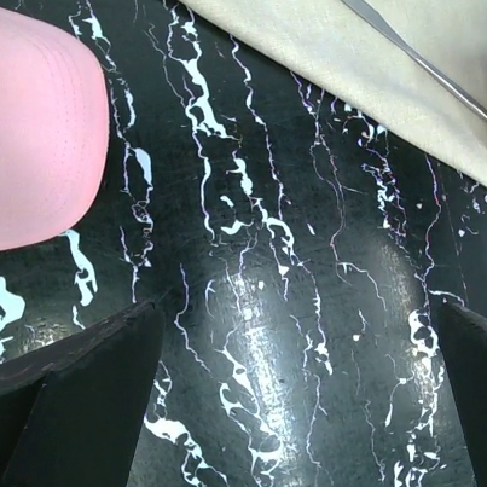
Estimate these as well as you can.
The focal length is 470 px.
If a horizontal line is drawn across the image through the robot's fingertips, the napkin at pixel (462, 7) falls above it.
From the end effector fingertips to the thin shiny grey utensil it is 13.2 inches.
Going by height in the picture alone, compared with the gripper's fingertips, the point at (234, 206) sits higher.
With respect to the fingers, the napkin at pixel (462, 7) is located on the right.
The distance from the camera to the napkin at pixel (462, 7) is 17.0 inches.
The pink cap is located 8.9 inches from the end effector's fingertips.
